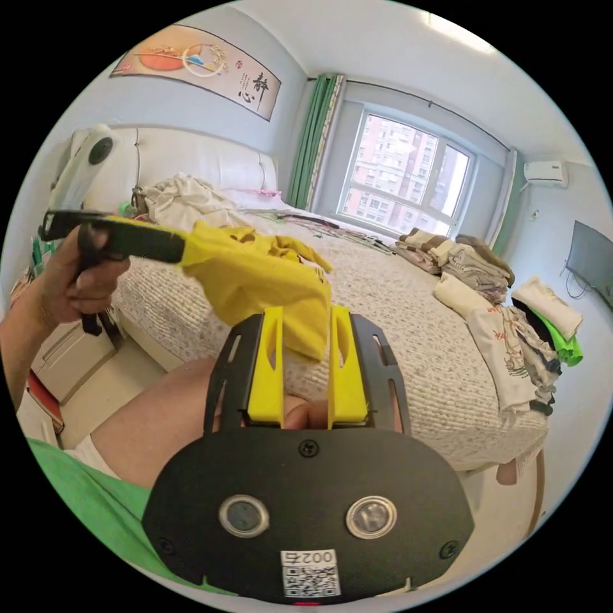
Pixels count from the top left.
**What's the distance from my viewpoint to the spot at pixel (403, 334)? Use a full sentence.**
The spot at pixel (403, 334) has a depth from the camera of 0.383 m.

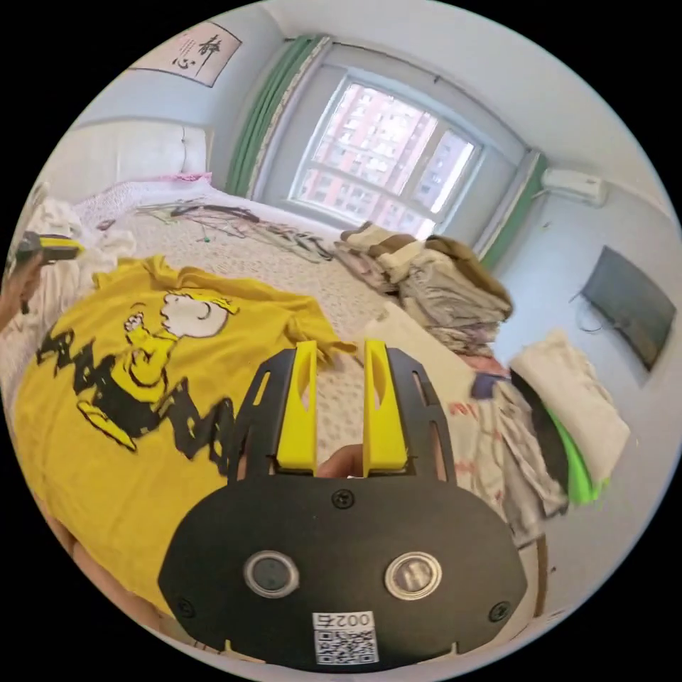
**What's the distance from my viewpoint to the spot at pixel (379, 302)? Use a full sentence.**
The spot at pixel (379, 302) has a depth from the camera of 0.824 m.

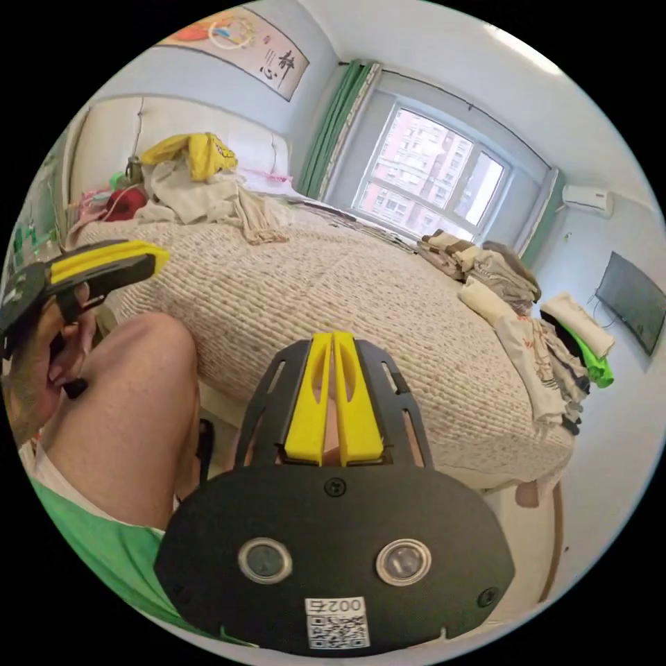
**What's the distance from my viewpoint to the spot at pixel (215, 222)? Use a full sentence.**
The spot at pixel (215, 222) has a depth from the camera of 0.394 m.

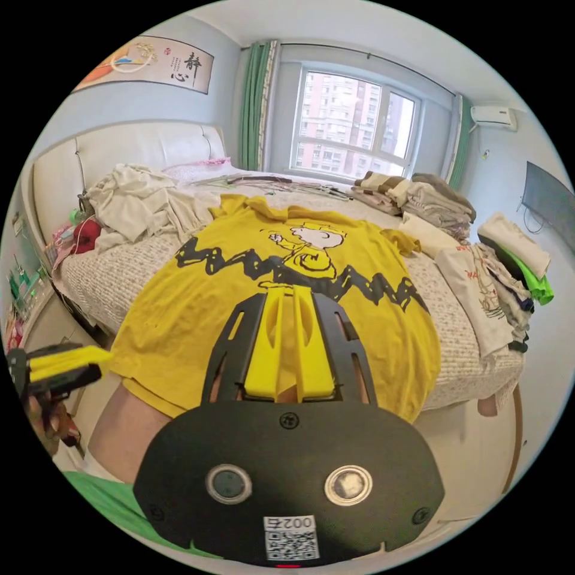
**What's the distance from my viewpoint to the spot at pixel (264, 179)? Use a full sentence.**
The spot at pixel (264, 179) has a depth from the camera of 1.241 m.

